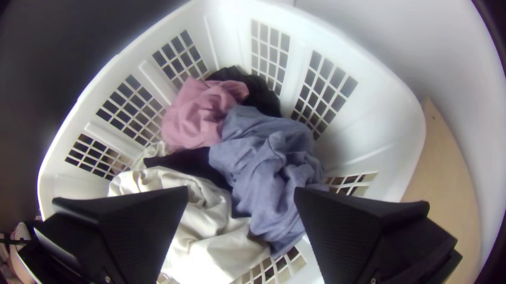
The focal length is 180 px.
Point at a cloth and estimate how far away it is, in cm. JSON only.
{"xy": [262, 158], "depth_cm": 19.8}
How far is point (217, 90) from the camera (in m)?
0.310
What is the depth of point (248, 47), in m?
0.312
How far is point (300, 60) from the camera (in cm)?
25.1
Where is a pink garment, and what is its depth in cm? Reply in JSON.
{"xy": [206, 99], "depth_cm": 30.2}
